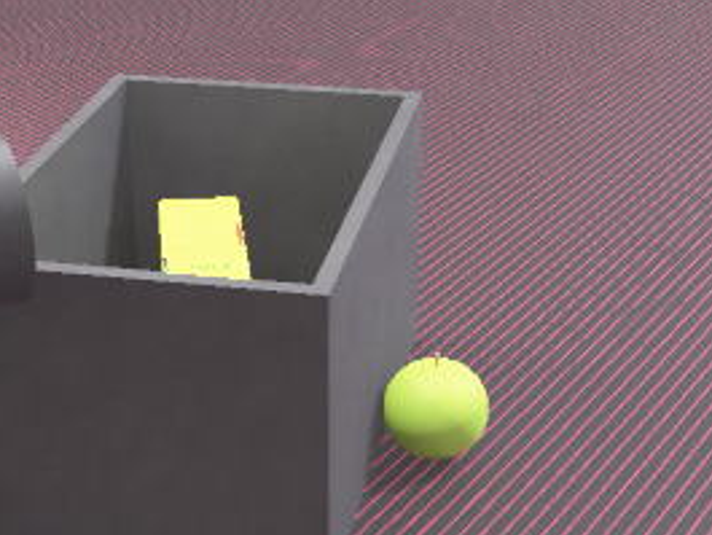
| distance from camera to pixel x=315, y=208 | 133.4 centimetres. |
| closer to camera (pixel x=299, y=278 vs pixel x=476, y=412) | Pixel x=476, y=412. |
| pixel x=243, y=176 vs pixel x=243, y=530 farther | Pixel x=243, y=176. |
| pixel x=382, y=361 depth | 119.3 centimetres. |
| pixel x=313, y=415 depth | 98.6 centimetres. |
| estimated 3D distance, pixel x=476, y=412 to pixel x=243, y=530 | 22.0 centimetres. |
